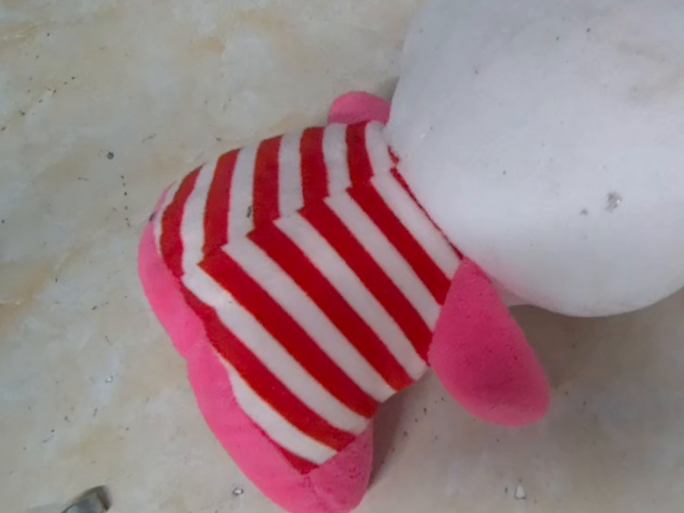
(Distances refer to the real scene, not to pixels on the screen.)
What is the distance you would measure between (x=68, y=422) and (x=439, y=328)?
0.535 feet

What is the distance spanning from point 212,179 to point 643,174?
112mm

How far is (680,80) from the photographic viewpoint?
0.427 feet

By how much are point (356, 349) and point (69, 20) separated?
0.24 metres

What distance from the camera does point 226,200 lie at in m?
0.16

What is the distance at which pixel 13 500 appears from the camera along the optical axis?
250 mm

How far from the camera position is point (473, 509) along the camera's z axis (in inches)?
7.27

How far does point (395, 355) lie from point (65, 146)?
0.664 ft

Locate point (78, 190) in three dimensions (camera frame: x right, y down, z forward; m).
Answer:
(-0.105, -0.024, 0.291)

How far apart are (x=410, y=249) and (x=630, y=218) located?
5.7cm

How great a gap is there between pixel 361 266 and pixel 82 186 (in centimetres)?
17.6

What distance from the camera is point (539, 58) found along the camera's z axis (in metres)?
0.14

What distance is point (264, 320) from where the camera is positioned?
15.4cm

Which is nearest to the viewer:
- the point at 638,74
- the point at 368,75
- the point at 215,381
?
the point at 638,74

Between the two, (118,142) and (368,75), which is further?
(118,142)

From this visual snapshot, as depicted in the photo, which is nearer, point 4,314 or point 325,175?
point 325,175

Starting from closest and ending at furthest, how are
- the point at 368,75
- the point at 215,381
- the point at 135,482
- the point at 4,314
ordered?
the point at 215,381, the point at 135,482, the point at 368,75, the point at 4,314

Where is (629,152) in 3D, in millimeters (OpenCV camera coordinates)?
(68, -24, 132)

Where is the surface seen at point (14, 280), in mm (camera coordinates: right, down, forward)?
(-129, 12, 286)

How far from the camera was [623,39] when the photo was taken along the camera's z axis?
13.5cm

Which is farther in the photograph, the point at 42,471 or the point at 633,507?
the point at 42,471

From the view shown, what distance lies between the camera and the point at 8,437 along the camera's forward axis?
0.855 feet

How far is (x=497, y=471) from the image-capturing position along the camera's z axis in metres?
0.19
